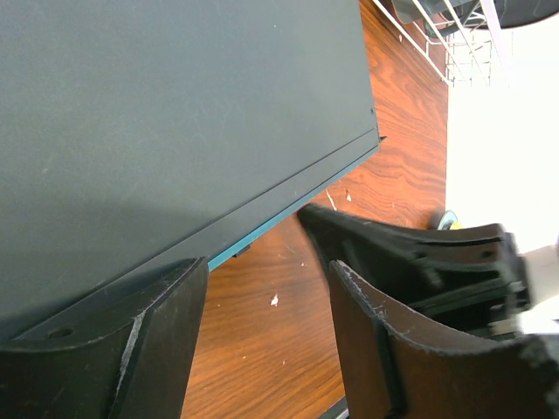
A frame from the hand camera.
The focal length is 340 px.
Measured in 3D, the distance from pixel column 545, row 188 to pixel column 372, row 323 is 69cm.
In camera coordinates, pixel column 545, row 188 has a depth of 60cm.
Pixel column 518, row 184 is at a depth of 62cm.
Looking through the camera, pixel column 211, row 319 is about 21cm away.
